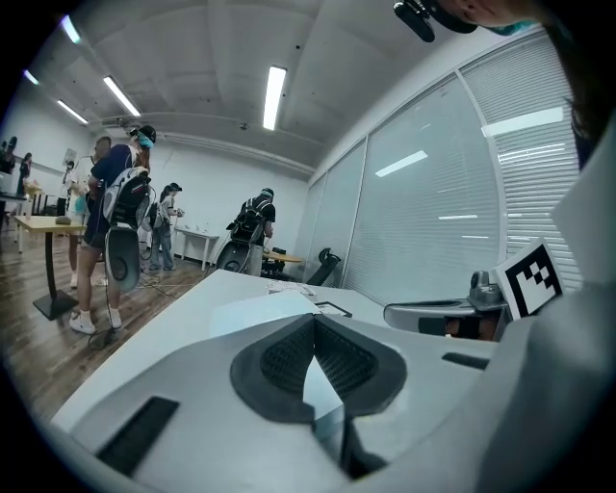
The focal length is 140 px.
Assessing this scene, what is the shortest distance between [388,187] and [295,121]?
9.523 ft

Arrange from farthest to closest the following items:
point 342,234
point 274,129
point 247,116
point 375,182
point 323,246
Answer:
point 247,116 → point 274,129 → point 323,246 → point 342,234 → point 375,182

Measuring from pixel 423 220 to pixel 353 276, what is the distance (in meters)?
0.698

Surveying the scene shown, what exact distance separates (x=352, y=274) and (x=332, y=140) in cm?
271.9

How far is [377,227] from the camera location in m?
1.049

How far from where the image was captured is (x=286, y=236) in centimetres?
343.2

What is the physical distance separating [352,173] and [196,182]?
348.3 centimetres

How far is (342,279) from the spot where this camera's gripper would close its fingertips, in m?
1.285

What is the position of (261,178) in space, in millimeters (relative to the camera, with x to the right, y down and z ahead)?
(-1195, -1584, 3262)

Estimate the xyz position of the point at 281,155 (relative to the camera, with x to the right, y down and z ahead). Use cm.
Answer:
(-71.7, -218.5, 324.1)

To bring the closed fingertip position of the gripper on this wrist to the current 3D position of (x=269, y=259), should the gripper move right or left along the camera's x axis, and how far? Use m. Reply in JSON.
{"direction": "left", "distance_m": 0.842}

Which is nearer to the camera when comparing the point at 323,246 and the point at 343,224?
the point at 343,224

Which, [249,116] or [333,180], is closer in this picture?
[333,180]

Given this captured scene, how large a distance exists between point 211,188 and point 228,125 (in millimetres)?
1657

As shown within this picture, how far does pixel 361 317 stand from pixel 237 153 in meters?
4.099

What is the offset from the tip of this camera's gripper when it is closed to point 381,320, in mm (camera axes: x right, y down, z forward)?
(332, 313, 498)

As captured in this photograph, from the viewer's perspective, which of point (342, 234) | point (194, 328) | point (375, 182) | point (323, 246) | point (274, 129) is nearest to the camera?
point (194, 328)

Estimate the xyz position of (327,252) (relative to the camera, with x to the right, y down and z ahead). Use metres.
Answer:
(0.166, 0.088, 1.392)

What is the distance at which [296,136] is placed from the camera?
240.9cm

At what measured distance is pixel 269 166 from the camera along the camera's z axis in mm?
3313

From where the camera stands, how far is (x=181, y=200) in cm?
268.5

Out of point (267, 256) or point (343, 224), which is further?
point (267, 256)

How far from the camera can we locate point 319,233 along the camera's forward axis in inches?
85.45

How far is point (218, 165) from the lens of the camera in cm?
294.3

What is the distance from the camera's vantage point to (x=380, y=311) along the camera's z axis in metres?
0.722

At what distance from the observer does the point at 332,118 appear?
2355 mm

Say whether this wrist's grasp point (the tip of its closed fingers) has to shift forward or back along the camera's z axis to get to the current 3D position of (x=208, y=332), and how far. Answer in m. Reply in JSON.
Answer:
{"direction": "forward", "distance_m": 0.176}
